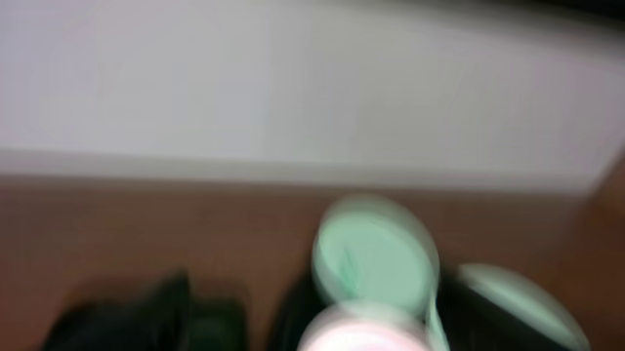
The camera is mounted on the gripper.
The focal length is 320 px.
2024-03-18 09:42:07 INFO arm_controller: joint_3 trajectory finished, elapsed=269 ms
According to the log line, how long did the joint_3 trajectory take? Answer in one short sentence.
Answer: The joint_3 trajectory took 269 ms.
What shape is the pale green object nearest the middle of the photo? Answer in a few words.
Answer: Round, like a disc
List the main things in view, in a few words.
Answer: Pale green and pink objects, dark shapes, brown surface, wall
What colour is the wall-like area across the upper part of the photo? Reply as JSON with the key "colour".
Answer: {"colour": "white"}
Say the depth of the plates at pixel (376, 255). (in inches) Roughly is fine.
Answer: 19 inches
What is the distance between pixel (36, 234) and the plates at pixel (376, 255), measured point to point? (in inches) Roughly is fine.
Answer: 19 inches
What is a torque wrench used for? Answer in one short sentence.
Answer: A torque wrench is used to tighten a nut or bolt to a set torque.
